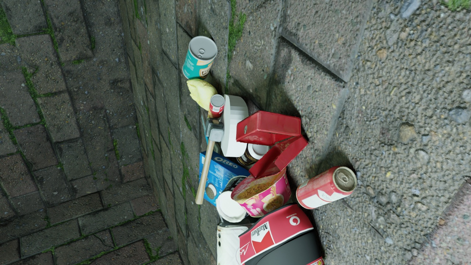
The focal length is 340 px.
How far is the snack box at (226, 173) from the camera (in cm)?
126.6
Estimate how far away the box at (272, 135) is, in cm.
86.9
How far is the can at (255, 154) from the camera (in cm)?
104.9
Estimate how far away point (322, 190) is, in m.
0.734
